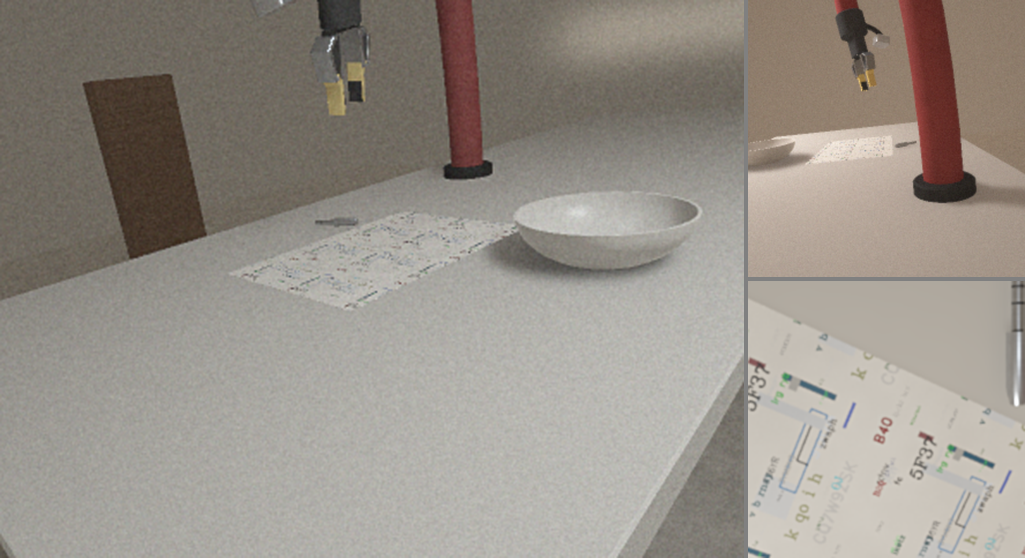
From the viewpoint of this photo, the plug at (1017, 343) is 10.4 inches away.
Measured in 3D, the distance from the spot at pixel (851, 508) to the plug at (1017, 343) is 4.5 inches.
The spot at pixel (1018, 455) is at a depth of 11.1 inches.
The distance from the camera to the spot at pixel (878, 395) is 10.7 inches.
